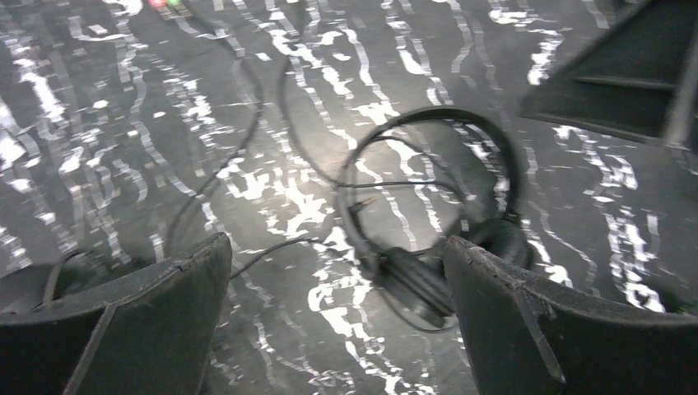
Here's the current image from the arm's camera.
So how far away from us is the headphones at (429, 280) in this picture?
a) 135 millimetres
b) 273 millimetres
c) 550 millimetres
b)
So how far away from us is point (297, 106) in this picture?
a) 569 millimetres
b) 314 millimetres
b)
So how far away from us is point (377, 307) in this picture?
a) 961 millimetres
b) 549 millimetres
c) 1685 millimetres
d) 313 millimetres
d)
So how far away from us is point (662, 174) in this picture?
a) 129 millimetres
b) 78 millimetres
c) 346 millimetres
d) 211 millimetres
c)
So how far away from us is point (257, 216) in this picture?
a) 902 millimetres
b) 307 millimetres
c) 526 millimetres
b)
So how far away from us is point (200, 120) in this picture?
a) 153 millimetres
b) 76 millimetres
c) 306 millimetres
c)
